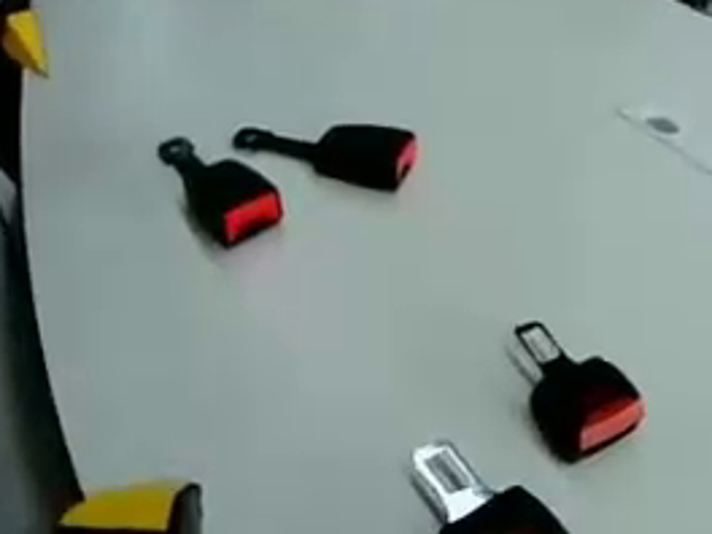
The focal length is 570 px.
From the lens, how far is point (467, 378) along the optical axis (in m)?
0.309

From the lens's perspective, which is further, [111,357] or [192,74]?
[192,74]

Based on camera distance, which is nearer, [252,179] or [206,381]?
[206,381]

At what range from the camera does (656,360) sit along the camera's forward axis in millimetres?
314

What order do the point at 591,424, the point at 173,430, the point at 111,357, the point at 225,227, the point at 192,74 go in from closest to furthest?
1. the point at 591,424
2. the point at 173,430
3. the point at 111,357
4. the point at 225,227
5. the point at 192,74

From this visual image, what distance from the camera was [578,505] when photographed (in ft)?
0.819

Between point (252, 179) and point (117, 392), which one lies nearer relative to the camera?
point (117, 392)

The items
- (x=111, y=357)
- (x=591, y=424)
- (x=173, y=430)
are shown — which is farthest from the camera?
(x=111, y=357)

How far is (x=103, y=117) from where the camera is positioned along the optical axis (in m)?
0.518

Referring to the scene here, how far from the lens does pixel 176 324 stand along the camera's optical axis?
33.6 cm

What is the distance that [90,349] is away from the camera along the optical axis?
1.052ft

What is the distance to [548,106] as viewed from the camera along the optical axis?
0.549 metres

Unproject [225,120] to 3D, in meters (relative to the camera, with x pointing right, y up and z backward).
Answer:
(-0.126, 0.133, -0.510)

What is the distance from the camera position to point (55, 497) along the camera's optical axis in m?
0.258

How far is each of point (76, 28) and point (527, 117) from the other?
646mm

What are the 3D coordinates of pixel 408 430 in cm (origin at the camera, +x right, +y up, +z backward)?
(2.5, -8.4, -28.6)

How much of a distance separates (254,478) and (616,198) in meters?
0.356

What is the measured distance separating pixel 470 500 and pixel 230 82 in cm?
47.4

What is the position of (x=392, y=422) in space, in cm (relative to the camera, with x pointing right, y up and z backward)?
(1.7, -8.1, -29.0)

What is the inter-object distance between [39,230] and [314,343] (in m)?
0.247

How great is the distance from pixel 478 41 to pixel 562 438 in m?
0.563

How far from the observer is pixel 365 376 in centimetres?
31.1

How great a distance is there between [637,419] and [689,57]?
0.703 meters
